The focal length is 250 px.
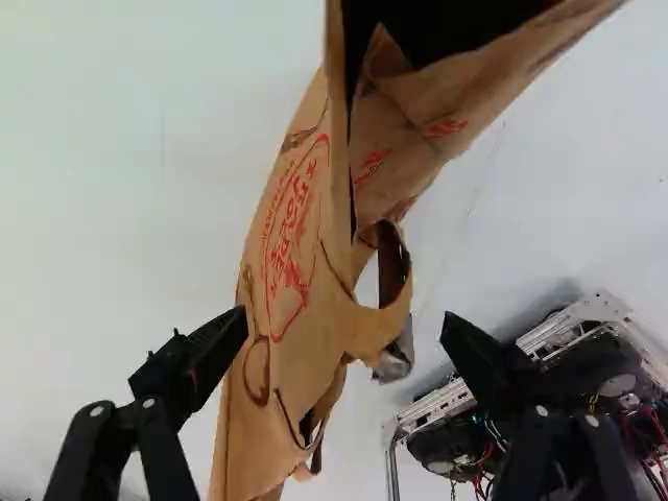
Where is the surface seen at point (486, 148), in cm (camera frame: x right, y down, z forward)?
(20.8, -16.1, 35.8)

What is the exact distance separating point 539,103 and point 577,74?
0.172ft

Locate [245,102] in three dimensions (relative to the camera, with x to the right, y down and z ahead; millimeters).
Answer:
(-136, -222, 350)

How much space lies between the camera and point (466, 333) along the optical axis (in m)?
0.151

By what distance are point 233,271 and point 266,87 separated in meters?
0.323

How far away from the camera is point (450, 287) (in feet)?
1.579

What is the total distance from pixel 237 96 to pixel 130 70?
15.3cm

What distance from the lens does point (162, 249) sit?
0.480 meters

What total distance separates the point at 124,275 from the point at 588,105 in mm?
840

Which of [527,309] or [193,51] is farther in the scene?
[527,309]

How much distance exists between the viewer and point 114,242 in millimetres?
478

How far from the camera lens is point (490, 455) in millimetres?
486

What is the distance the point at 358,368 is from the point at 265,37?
64.5 cm

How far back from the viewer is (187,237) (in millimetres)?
464

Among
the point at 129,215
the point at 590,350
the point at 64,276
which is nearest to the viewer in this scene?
the point at 590,350

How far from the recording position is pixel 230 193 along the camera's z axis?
418 mm

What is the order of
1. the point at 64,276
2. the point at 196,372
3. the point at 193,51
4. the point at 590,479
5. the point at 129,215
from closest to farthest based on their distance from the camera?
the point at 590,479 < the point at 196,372 < the point at 193,51 < the point at 129,215 < the point at 64,276

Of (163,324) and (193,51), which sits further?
(163,324)

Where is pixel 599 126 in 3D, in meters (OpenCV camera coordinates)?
(0.356, -0.185, 0.332)

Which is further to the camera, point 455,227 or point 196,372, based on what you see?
point 455,227

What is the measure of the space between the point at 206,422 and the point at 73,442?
35.77 inches

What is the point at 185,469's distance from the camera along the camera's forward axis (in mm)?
81

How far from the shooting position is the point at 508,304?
49.1 cm
